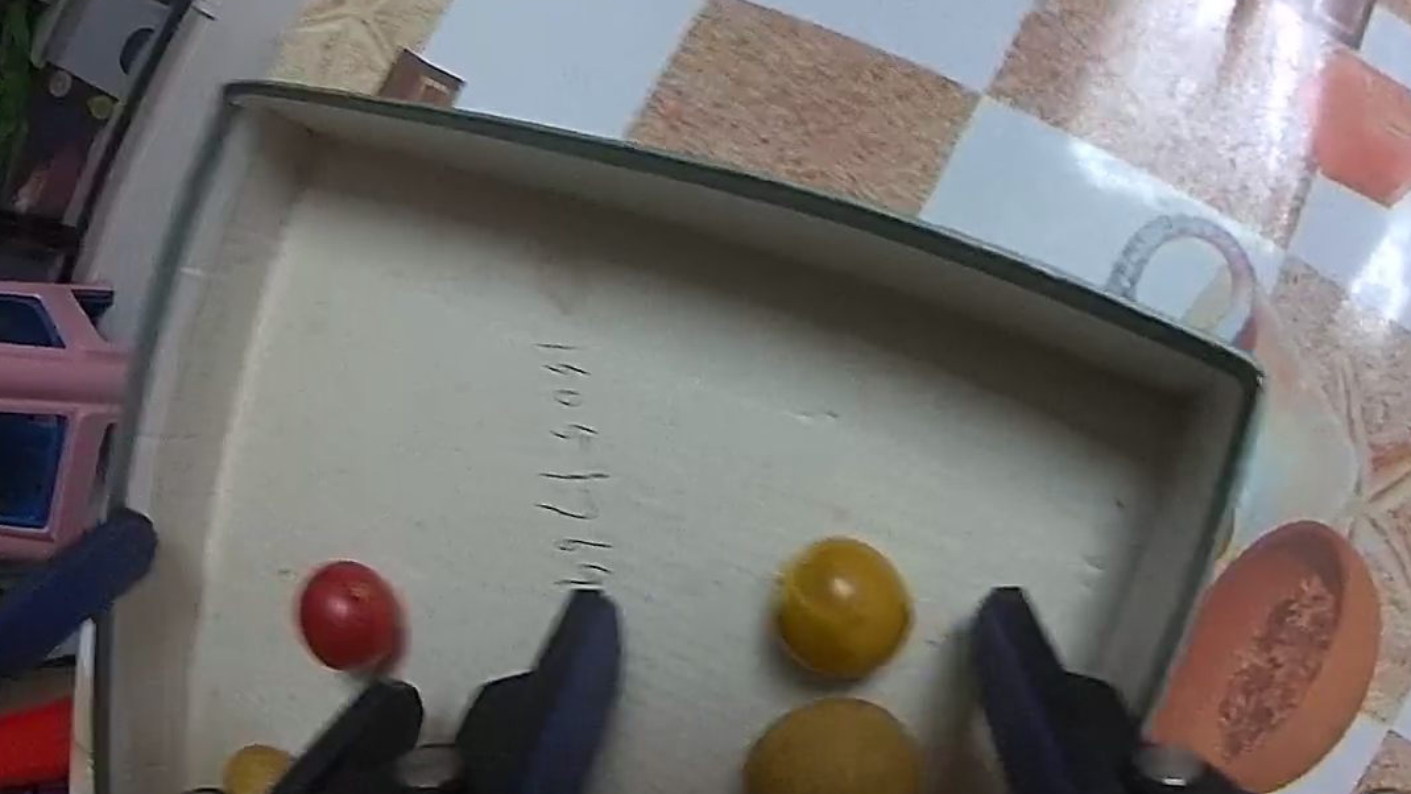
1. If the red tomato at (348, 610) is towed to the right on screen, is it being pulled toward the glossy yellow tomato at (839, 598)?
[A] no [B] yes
B
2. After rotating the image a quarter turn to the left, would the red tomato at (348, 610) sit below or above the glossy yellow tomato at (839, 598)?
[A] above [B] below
B
